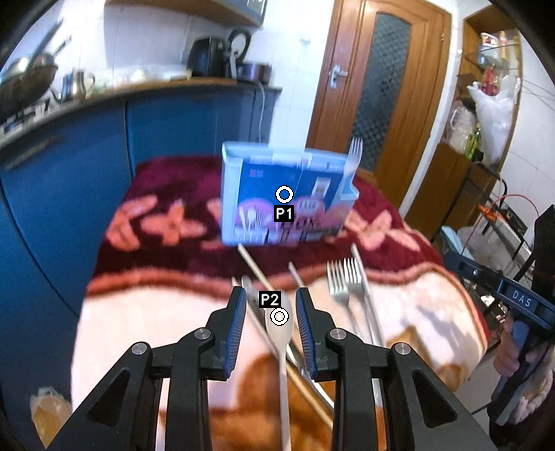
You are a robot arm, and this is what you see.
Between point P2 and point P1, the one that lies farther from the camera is point P1.
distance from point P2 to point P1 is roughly 5.2 inches
